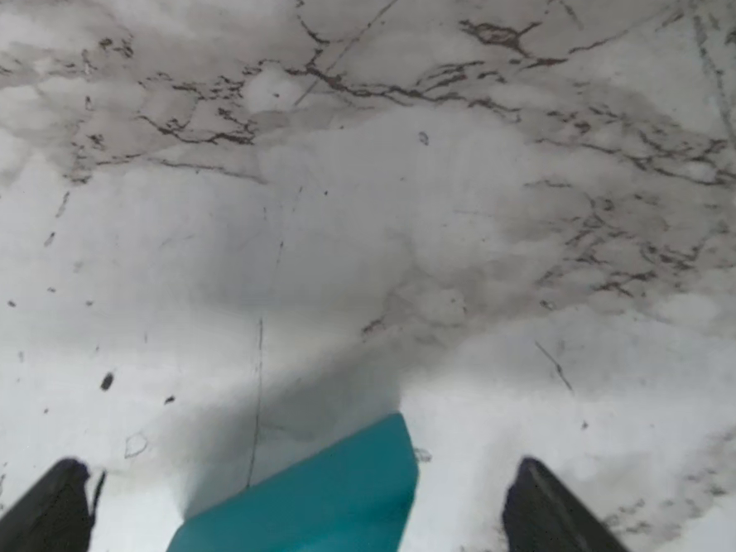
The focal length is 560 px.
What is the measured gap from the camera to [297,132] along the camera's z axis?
0.126 m

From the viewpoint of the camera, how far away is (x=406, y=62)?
12.6 cm

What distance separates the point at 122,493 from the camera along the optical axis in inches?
5.31

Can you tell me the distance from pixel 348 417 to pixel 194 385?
0.121ft

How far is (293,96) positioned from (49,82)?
0.059 m

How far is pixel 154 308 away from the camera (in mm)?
130

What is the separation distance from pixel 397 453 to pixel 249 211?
0.058 metres

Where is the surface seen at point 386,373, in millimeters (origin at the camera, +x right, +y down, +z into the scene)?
(3, 20, 134)

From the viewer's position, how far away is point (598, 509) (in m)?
0.141

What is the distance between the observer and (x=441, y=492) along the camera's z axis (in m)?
0.138

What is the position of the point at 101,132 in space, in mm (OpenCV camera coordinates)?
(-64, -32, 124)

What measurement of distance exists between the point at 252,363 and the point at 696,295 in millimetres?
102

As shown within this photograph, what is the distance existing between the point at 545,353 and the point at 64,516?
101 millimetres

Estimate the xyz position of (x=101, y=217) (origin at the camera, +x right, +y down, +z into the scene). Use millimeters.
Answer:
(-64, -13, 126)

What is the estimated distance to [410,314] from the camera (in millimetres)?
133

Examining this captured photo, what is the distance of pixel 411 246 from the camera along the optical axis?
131mm

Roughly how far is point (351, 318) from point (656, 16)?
0.094 meters

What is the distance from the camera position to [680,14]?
128 millimetres
